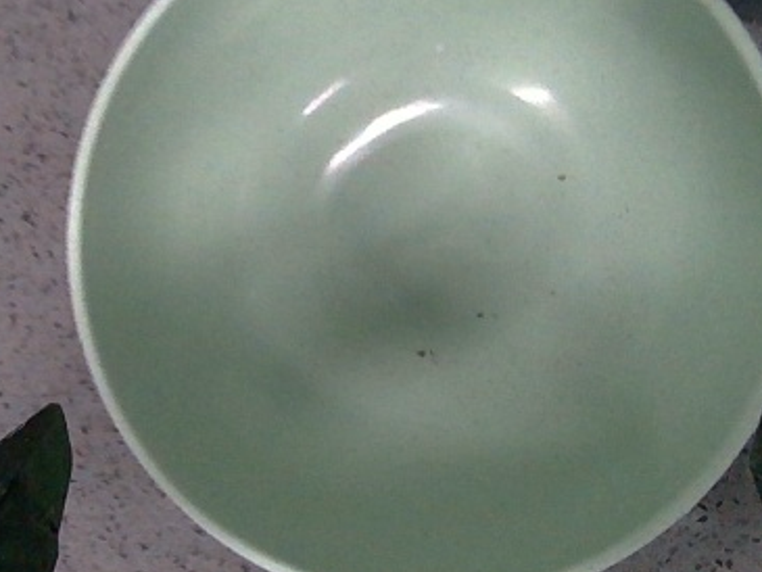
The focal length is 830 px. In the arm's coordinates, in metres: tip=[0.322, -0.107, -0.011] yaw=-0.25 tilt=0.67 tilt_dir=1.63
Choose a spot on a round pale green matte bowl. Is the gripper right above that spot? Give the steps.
Round pale green matte bowl: at (437, 207)
Spot straight below the gripper: (450, 384)
Error right in the picture ≈ -0.003 m
Error up in the picture ≈ 0.040 m
Picture right, in the arm's axes = (cos(yaw), sin(yaw)) = (cos(-0.25), sin(-0.25)) = (0.969, -0.247)
Picture up, in the arm's axes = (-sin(yaw), cos(yaw)) = (0.247, 0.969)
Move = error right * picture right + error up * picture up = -0.003 * (0.969, -0.247) + 0.040 * (0.247, 0.969) = (0.007, 0.040) m
New position = tip + move = (0.322, -0.107) + (0.007, 0.040) = (0.329, -0.067) m
Distance to move = sqrt(0.007^2 + 0.040^2) = 0.041 m
Lined up (within 0.02 m)? 0.041 >= 0.02, so no
